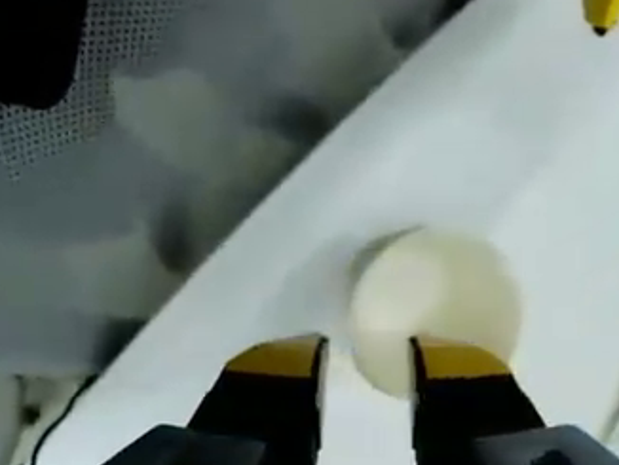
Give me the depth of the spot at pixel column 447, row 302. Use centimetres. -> Approx. 15.3 cm.
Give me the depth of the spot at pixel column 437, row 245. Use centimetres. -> Approx. 15.1 cm.
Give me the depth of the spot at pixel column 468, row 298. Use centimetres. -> Approx. 15.3 cm.
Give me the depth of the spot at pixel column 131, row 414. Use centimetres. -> Approx. 24.3 cm.
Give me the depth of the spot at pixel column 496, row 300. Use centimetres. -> Approx. 15.2 cm.
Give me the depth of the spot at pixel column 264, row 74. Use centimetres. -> Approx. 22.5 cm.
